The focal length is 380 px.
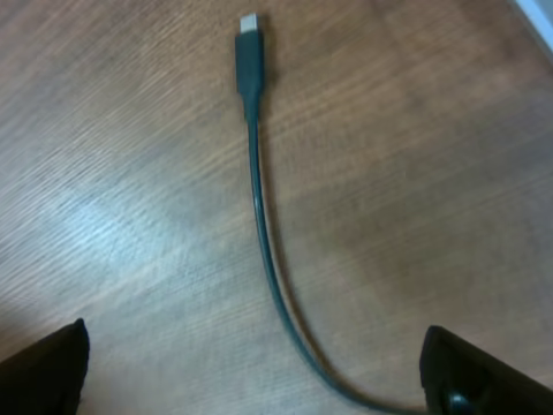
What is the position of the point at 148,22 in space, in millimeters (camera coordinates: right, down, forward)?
(-56, -80, 158)

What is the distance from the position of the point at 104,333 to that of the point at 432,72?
0.614 ft

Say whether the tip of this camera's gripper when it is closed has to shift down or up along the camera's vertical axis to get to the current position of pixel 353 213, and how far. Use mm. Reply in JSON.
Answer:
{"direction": "up", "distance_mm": 32}

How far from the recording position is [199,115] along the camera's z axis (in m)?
0.157

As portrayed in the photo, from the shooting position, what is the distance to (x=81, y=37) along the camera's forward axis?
0.547 feet

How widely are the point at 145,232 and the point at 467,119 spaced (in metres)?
0.139

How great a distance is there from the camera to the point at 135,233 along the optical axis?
0.172 metres

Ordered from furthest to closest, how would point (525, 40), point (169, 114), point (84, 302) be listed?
point (84, 302) > point (169, 114) > point (525, 40)

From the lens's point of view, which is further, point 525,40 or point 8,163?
point 8,163

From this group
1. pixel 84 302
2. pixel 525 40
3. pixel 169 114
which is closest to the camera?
pixel 525 40

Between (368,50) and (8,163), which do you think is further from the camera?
(8,163)

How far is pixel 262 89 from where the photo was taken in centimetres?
14.9

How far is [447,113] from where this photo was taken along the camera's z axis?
0.443ft

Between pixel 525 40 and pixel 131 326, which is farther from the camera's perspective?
pixel 131 326

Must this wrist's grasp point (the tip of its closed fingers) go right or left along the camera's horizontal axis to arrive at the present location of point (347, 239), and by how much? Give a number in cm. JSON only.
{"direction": "right", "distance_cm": 3.4}

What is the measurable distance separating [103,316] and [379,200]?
0.471 ft

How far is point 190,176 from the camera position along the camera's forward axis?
0.162m

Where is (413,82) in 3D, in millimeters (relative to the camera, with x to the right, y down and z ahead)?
(49, -45, 136)

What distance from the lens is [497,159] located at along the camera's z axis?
0.437ft

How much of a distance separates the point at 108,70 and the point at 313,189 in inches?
4.24

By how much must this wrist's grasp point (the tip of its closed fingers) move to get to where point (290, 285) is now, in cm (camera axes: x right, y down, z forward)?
(1.2, -0.2, 6.2)

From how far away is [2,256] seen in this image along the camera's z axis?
19.4 centimetres

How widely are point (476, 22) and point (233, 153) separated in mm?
98

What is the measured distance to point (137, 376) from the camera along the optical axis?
181mm

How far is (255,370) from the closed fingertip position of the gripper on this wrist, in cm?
8.0

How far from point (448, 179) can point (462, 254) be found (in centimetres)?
2.8

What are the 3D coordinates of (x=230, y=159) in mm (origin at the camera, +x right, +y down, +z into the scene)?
(-19, -20, 156)
